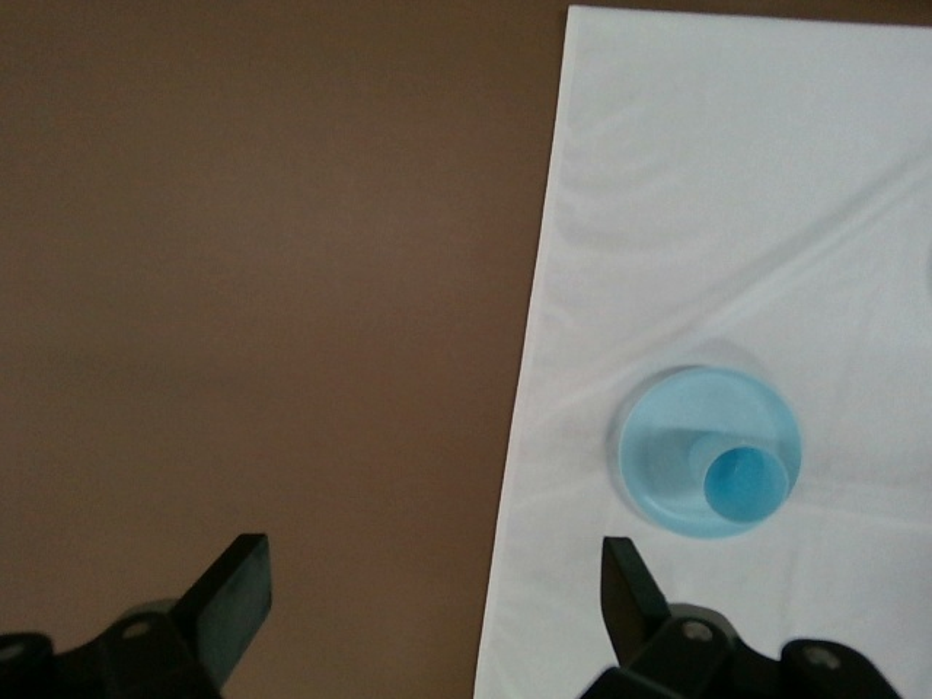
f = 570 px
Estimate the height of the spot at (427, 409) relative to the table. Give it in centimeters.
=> 0.0
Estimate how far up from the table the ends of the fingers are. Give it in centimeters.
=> 45.5
